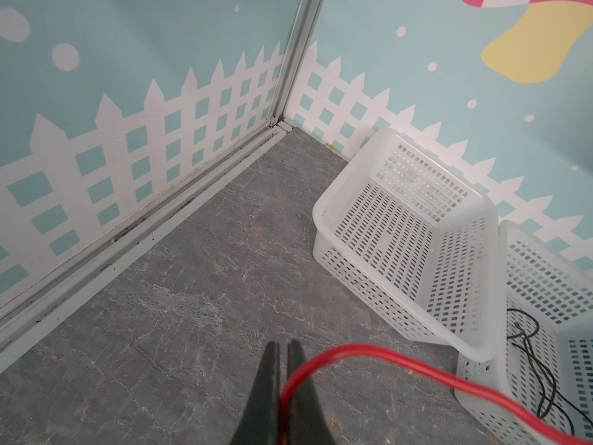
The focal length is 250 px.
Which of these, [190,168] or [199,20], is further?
[190,168]

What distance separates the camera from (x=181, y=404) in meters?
0.250

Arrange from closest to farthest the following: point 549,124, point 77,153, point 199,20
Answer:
point 77,153 → point 199,20 → point 549,124

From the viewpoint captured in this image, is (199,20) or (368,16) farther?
(368,16)

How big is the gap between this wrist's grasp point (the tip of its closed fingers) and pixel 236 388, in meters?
0.226

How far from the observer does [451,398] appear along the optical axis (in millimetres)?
372

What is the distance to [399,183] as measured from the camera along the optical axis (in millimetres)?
560

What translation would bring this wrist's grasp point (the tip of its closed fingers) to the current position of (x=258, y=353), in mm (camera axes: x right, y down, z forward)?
(-40, 100, 207)

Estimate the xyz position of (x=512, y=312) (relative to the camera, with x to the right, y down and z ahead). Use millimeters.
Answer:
(410, 160, 512)

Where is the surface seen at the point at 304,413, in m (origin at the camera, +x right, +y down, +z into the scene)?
(0.002, 0.044, 0.063)

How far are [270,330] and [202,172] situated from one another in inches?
11.75

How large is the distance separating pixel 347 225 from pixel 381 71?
0.298 m

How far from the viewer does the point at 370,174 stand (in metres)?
0.573

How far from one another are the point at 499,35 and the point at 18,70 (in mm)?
605

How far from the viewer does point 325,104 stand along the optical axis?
0.583 metres

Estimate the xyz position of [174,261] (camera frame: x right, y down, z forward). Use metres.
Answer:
(-0.163, 0.048, 0.321)

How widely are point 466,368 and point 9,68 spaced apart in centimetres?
56.8

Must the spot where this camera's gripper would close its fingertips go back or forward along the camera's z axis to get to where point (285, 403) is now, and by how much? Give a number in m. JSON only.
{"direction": "back", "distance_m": 0.028}

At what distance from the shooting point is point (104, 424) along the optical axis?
22.1 centimetres

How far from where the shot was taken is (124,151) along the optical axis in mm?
294

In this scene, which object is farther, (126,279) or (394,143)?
(394,143)

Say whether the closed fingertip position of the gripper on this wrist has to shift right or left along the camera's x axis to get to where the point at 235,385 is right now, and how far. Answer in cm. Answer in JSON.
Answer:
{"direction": "left", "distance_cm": 6.1}

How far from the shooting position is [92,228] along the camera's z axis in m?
0.319

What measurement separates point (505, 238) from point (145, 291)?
22.13 inches

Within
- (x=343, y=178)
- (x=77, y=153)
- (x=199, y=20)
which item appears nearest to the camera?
(x=77, y=153)

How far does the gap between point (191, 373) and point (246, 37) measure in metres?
0.441

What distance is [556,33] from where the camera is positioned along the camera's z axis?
0.387 metres
